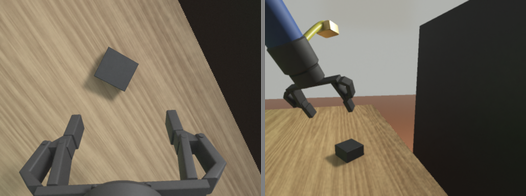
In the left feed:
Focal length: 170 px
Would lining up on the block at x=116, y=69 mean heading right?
No.
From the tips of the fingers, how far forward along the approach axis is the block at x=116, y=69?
4.9 inches.
